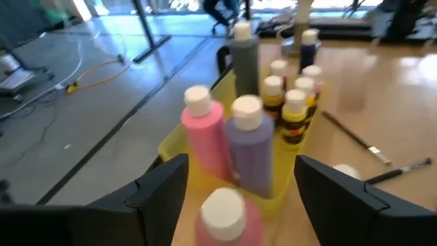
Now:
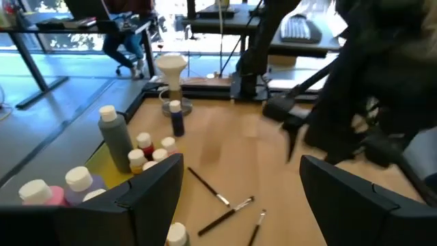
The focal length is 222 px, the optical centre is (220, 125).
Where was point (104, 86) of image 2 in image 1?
[201, 44]
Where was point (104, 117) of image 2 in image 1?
[239, 34]
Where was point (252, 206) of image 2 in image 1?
[429, 169]
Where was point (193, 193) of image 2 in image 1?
[332, 141]
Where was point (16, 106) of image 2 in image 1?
[133, 60]
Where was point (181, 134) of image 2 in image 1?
hidden
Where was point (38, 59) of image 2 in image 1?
[149, 20]
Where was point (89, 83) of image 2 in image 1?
[187, 41]
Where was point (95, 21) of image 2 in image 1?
out of view
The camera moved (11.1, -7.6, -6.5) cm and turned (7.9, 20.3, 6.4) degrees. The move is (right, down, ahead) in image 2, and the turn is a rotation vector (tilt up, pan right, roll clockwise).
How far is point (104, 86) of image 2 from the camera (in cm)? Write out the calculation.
Match in image 1: (201, 44)
Lens distortion: small
Corrected for the turn = (201, 44) rotated by (-7.9, -20.3, -6.4) degrees = (110, 78)
Parallax in y = 78 - 86 = -8 px, too small to triangulate
Estimated depth ≈ 263.8 cm
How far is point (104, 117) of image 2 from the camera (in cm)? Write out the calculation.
Match in image 1: (239, 34)
Lens distortion: small
Corrected for the turn = (239, 34) rotated by (-7.9, -20.3, -6.4) degrees = (151, 68)
Parallax in y = 68 - 117 = -49 px
Pixels from centre = 68 - 125 = -57 px
Depth = (focal length × move down - pixels from centre × move ahead) / parallax = (222 × (-7.6) - (-57) × (-6.5)) / (-49) = (-1687.2 - 370.5) / (-49) = -2057.7 / (-49) = 42.0 cm
